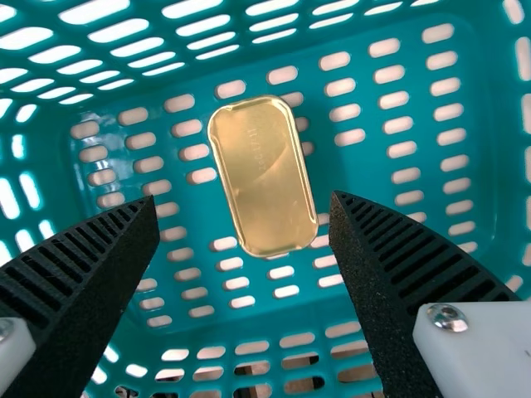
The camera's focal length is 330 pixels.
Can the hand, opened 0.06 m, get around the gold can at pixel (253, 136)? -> Yes.
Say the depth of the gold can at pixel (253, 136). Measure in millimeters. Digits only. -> 186
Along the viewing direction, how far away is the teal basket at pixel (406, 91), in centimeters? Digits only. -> 22.8
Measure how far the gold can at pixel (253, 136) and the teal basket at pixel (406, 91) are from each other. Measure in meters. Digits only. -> 0.122
